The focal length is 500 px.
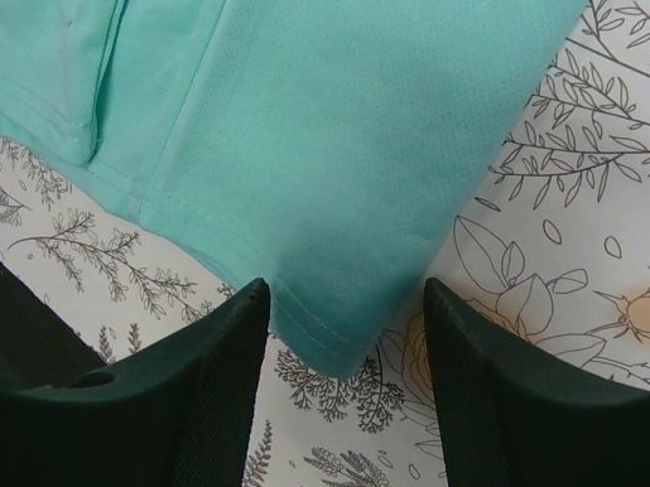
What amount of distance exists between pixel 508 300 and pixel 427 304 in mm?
24

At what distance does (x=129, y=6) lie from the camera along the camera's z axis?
17.7 centimetres

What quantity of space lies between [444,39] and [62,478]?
0.124 m

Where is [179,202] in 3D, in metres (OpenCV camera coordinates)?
(-0.052, -0.015, 0.180)

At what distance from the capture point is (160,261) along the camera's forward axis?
0.200m

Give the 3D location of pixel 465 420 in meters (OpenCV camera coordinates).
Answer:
(0.026, 0.033, 0.093)

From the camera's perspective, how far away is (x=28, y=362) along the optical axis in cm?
25.7

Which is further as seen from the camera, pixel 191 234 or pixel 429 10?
pixel 191 234

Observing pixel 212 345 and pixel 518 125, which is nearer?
pixel 212 345

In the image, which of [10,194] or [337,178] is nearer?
[337,178]

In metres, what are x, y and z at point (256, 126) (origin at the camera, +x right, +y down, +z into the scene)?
(-0.022, -0.038, 0.161)

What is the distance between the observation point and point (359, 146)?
14.6 cm

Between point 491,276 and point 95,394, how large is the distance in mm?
110

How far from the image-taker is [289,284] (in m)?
0.165

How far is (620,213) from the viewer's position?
0.405 feet

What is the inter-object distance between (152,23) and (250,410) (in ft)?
0.450

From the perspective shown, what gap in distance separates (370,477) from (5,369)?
0.672ft

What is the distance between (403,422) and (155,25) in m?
0.162

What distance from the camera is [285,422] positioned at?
0.189 meters

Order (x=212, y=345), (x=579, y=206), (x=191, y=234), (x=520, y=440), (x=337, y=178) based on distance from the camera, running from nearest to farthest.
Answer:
(x=520, y=440) < (x=212, y=345) < (x=579, y=206) < (x=337, y=178) < (x=191, y=234)

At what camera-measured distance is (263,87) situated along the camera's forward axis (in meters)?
0.157

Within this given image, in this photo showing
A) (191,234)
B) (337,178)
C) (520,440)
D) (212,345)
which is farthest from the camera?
(191,234)

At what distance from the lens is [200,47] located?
166 millimetres
